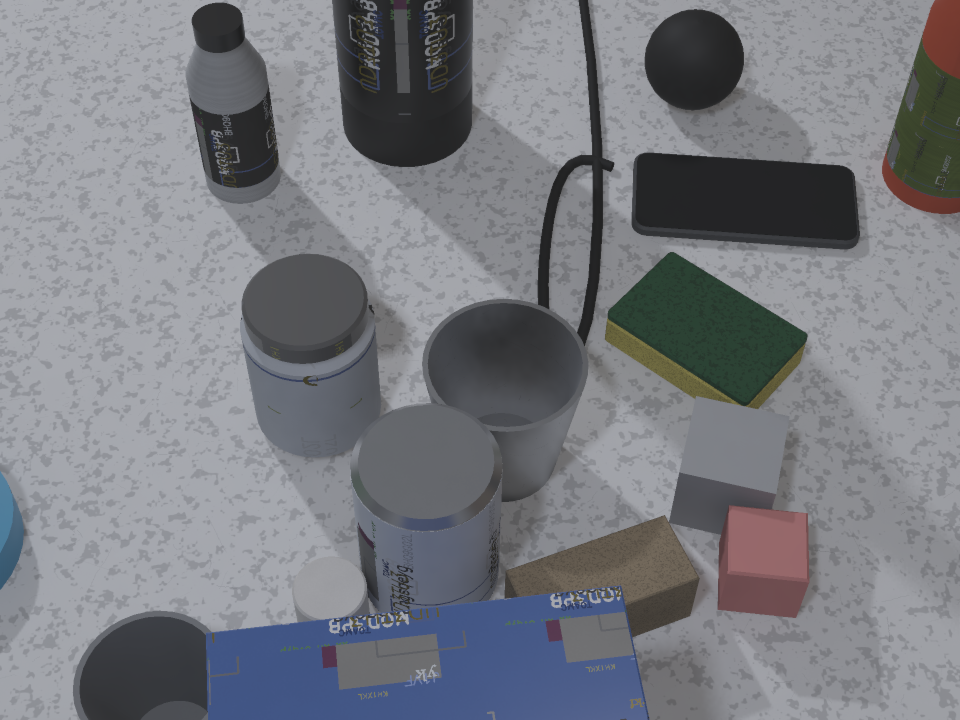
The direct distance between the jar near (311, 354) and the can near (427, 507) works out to 119 mm.
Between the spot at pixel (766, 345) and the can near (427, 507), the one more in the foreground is the can near (427, 507).
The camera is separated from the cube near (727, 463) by 798 mm.
